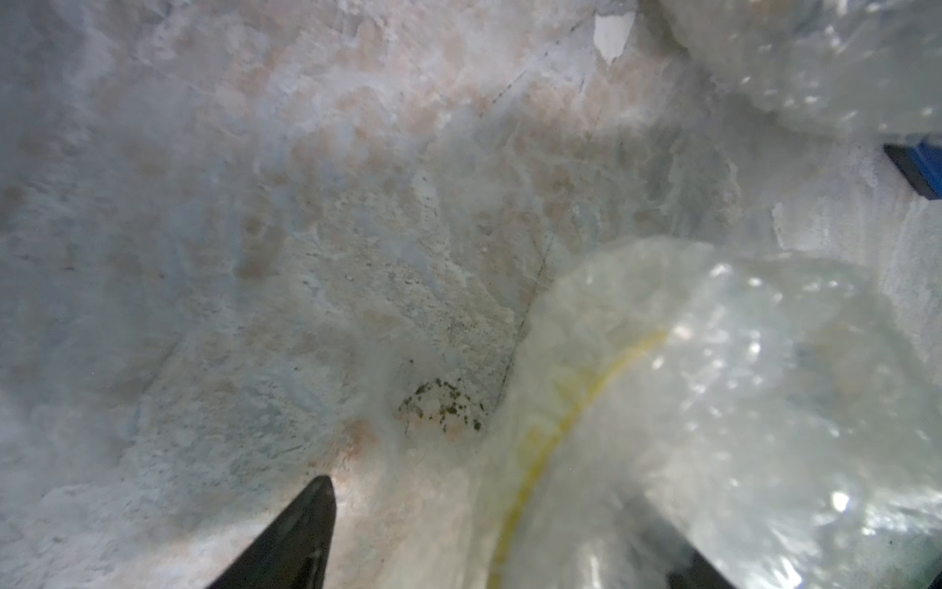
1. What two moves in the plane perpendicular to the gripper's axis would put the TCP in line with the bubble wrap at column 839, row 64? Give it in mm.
right: 82 millimeters, up: 98 millimeters
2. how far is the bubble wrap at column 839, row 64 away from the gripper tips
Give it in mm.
~130 millimeters
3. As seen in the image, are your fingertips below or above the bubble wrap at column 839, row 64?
below
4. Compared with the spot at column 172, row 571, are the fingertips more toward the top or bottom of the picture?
top
